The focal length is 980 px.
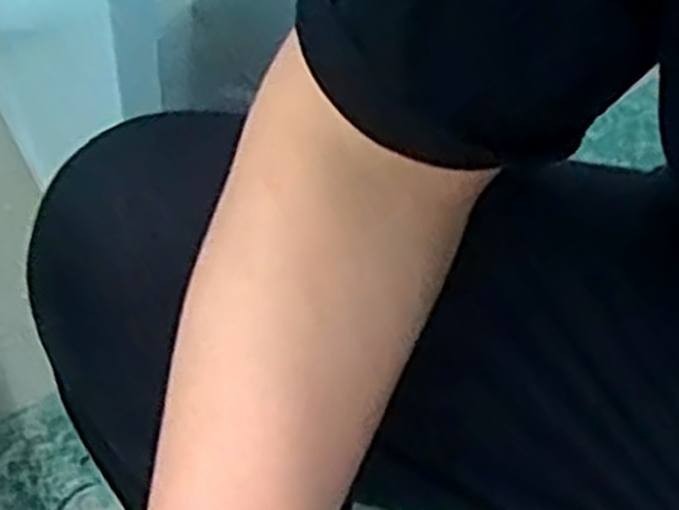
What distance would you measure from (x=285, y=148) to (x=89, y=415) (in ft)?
0.79

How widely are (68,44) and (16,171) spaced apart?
9.09 inches

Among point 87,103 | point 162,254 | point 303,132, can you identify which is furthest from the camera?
point 87,103

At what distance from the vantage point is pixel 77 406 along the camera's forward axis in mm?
491

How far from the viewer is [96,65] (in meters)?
1.28

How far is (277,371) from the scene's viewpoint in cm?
31.5

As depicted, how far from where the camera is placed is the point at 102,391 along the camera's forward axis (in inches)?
19.40

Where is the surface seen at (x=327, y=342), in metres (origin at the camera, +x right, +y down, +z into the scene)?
(-0.004, 0.028, 0.319)

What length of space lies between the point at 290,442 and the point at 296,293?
0.05 meters

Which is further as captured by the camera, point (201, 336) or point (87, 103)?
point (87, 103)

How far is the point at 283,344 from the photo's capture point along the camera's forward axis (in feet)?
1.03

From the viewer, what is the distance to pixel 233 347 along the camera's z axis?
0.32 metres

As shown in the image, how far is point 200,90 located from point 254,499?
0.85 m

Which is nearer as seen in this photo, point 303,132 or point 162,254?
point 303,132

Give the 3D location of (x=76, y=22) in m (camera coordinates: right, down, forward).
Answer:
(-0.337, -0.297, 1.249)

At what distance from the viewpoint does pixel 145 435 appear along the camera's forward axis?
50.6cm

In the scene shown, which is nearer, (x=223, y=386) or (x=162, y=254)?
(x=223, y=386)

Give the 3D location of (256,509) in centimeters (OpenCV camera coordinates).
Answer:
(-2.6, 8.1, 31.4)

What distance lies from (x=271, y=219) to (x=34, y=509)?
60.5 cm

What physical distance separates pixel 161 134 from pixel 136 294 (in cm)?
8.8

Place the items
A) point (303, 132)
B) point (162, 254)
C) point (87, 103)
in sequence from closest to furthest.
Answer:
1. point (303, 132)
2. point (162, 254)
3. point (87, 103)

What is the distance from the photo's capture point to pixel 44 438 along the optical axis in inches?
34.04

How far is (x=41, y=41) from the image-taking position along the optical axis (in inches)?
48.16
